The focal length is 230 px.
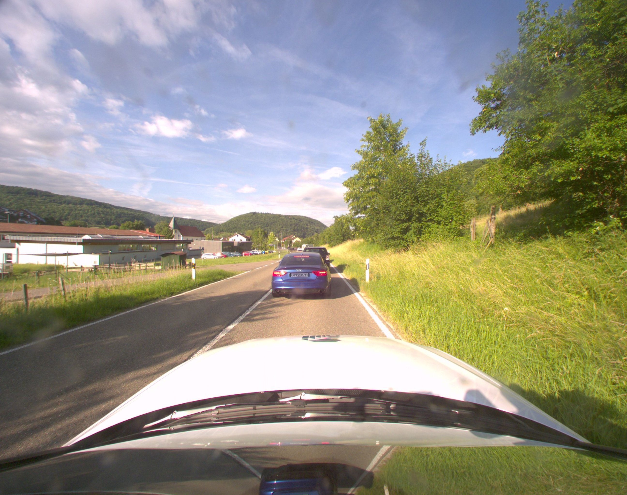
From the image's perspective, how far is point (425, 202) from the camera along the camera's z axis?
1642 cm

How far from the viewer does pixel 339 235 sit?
56350 millimetres

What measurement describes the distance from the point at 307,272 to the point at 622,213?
728 centimetres

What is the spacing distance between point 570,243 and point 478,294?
3167 millimetres

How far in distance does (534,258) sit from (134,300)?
10.8 meters

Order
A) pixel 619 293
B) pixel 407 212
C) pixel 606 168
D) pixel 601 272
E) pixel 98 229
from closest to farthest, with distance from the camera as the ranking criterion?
pixel 619 293 < pixel 601 272 < pixel 606 168 < pixel 407 212 < pixel 98 229

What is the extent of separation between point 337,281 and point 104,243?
182 ft

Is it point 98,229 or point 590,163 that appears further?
point 98,229

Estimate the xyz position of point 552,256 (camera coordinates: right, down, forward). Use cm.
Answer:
(568, 26, 567)

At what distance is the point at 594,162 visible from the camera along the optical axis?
5139 millimetres

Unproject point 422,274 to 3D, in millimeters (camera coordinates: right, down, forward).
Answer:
(3417, 908, 7644)

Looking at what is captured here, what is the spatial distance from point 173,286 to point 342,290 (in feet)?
19.9

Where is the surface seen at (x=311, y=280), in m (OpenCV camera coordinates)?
(-0.19, 0.93, 6.51)

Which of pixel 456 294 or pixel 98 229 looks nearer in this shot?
pixel 456 294

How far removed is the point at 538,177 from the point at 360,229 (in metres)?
23.2

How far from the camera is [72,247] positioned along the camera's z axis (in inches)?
1654

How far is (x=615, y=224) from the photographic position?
5.88 meters

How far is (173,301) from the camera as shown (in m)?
6.66

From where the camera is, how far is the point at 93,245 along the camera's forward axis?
43.9 meters

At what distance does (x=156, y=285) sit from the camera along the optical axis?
8186 millimetres

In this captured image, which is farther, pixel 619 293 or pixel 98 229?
pixel 98 229

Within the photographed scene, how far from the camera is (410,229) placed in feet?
58.9

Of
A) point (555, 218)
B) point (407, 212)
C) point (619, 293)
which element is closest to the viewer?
point (619, 293)
